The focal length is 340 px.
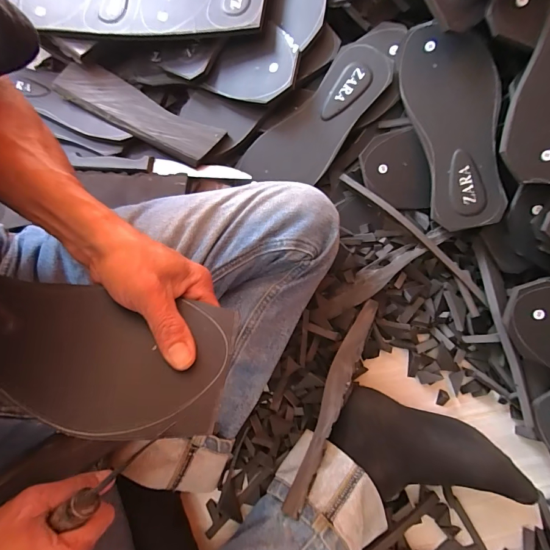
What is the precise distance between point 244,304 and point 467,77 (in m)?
0.376

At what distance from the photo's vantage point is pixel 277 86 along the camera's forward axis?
44.4 centimetres

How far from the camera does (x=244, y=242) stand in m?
0.346

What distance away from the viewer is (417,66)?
16.83 inches

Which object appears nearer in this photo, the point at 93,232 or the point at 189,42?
the point at 93,232

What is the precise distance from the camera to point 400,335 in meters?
0.447

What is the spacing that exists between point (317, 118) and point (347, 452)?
0.408 metres

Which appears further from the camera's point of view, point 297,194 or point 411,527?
point 411,527

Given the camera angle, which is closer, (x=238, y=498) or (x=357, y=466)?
(x=357, y=466)

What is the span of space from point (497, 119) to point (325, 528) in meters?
0.487

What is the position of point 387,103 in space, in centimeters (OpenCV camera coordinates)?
(14.4, -21.8, 44.0)

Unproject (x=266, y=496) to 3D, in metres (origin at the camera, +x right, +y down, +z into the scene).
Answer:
(-0.010, 0.248, 0.386)

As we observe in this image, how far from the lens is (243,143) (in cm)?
48.0

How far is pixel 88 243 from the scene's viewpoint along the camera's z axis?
25.7cm

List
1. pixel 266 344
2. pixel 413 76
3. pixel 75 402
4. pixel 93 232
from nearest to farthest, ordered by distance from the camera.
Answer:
pixel 75 402 → pixel 93 232 → pixel 266 344 → pixel 413 76

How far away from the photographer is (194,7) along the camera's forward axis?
44.9cm

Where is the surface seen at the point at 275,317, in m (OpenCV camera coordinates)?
(0.001, 0.047, 0.380)

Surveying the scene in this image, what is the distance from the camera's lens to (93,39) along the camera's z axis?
0.464 meters

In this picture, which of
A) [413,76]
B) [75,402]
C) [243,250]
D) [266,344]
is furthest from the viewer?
[413,76]

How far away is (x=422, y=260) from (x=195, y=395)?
1.142 feet

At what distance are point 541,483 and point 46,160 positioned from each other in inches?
25.16

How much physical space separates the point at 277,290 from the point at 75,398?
0.203 m

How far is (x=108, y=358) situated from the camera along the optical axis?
24.0 centimetres
